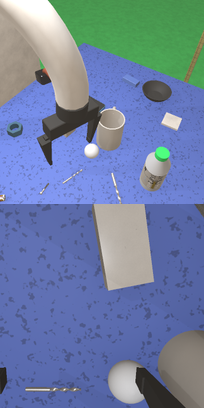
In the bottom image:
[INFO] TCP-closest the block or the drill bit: the drill bit
